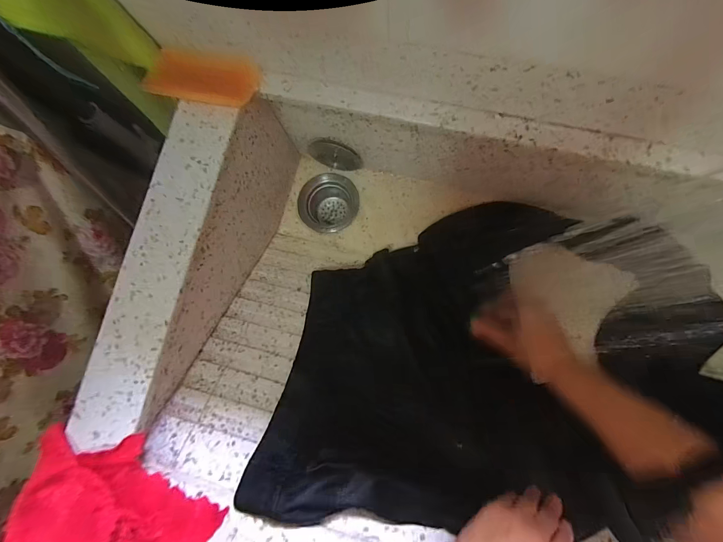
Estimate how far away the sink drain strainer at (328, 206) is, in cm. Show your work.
Edges: (297, 202), (359, 202)
Physical size ≈ 11.6 cm
Size in the image = 359 - 297 = 62 px
Focal length ≈ 330 px
Distance = focal length × physical size / size in the image = 330 × 11.6 / 62 = 61.7 cm
